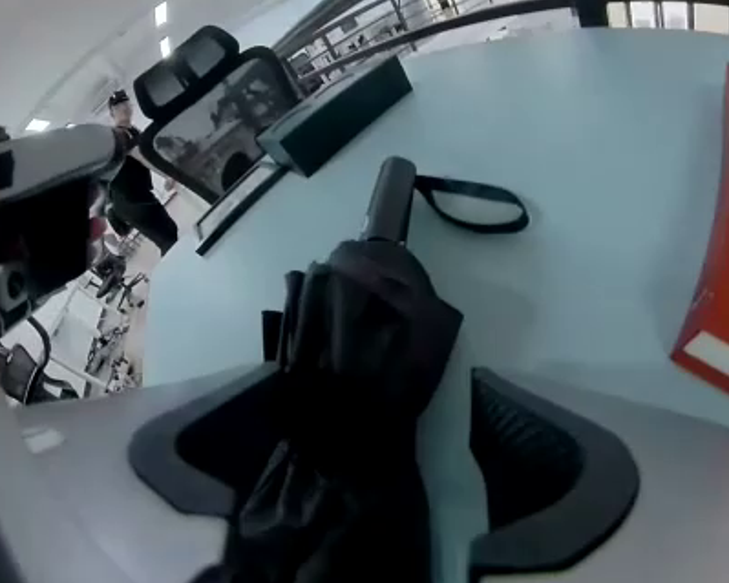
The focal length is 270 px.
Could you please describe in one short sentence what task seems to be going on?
A gripper seems to be reaching for or handling a folded umbrella on a table.
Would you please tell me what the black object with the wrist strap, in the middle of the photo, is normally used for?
Keeping off the rain
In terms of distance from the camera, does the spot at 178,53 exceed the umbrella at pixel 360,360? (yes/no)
Yes.
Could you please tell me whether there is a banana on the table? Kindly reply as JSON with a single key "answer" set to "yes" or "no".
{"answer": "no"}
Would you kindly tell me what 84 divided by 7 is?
12
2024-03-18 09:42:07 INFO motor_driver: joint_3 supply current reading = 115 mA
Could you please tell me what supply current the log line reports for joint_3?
115 mA
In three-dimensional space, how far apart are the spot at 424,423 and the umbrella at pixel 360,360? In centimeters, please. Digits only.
5.8
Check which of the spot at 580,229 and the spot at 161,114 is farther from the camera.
spot at 161,114
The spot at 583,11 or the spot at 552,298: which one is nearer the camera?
spot at 552,298
